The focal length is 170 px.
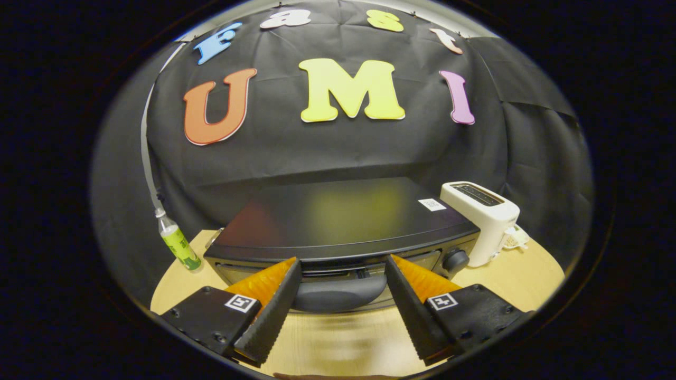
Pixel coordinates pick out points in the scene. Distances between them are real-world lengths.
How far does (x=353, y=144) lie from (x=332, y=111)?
14.1 centimetres

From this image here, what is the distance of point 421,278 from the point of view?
0.097 m

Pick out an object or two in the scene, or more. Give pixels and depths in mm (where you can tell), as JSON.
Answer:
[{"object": "black toaster oven", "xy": [343, 217], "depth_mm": 211}, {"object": "wide dark door handle", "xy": [340, 293], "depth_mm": 115}, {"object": "small white sticker", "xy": [432, 204], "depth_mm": 225}, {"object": "small green bottle", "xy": [178, 244]}, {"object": "tabletop", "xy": [507, 279]}, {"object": "round black knob", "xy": [456, 259], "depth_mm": 155}]

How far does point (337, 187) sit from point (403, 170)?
1.038 ft

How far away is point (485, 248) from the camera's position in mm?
241

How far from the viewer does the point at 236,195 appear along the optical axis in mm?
484

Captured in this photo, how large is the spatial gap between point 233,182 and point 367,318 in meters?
0.542

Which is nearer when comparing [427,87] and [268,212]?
[268,212]

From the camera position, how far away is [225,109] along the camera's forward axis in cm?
40.4

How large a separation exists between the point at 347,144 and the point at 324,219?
1.192ft

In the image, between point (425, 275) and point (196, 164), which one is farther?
point (196, 164)

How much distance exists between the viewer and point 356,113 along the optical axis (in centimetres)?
48.6

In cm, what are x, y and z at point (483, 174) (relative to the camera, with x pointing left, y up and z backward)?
(-68.1, 12.2, -62.1)

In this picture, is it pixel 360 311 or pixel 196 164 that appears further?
pixel 196 164

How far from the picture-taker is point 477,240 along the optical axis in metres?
0.256

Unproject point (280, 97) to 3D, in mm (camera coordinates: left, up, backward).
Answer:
(196, 361, -438)

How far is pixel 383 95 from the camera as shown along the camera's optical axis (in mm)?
485

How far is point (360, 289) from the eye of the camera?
0.119 metres
